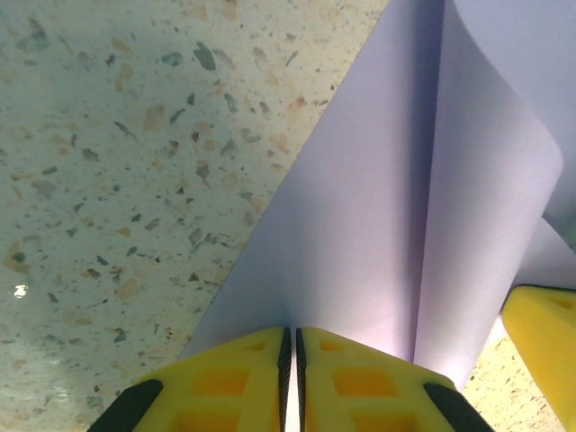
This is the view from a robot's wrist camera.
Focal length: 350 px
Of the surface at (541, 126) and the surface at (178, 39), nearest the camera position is the surface at (178, 39).
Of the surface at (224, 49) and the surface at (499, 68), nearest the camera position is the surface at (224, 49).
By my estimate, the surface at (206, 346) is 85 mm from the camera.
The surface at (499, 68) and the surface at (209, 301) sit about 94 mm from each other.
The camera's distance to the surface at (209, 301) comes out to 82 mm.
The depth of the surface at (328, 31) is 72 mm.
